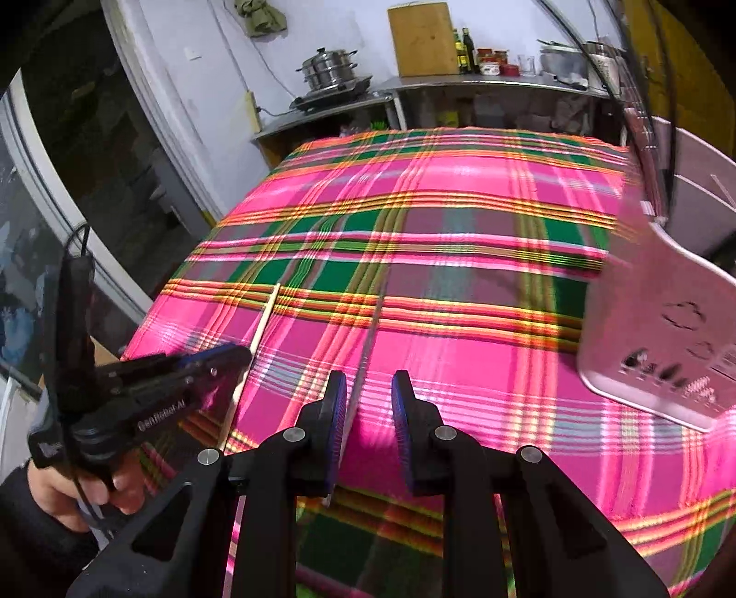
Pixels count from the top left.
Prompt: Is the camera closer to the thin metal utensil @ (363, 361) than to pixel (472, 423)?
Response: No.

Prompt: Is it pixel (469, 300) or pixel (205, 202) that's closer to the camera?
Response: Pixel (469, 300).

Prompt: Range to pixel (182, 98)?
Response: 748mm.

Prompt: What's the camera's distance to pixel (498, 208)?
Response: 242mm.

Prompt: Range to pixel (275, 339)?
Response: 223mm.

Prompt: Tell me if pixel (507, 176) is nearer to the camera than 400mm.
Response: Yes.

